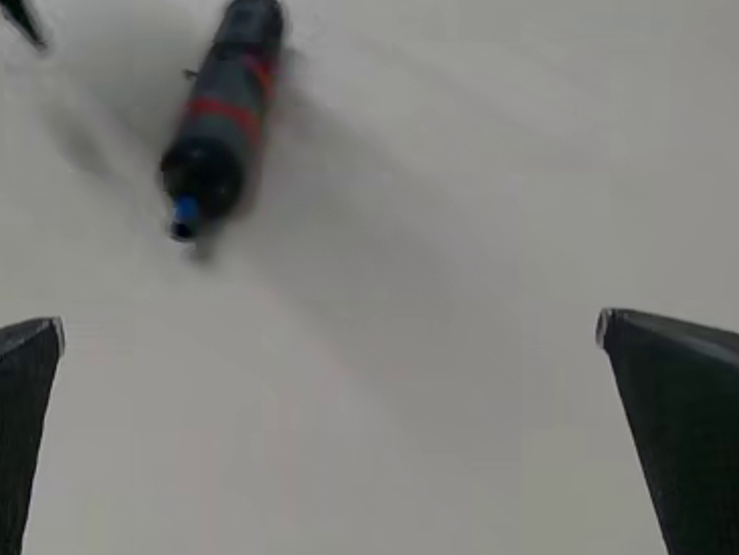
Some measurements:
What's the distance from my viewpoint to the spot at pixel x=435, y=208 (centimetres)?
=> About 30.2 centimetres.
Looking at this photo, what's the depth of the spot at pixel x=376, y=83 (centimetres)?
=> Roughly 37.3 centimetres.
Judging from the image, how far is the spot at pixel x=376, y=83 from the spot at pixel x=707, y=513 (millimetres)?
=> 311 millimetres or so.
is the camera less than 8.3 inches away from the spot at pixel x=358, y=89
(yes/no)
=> No.
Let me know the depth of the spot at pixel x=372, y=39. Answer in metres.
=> 0.404 metres or so.
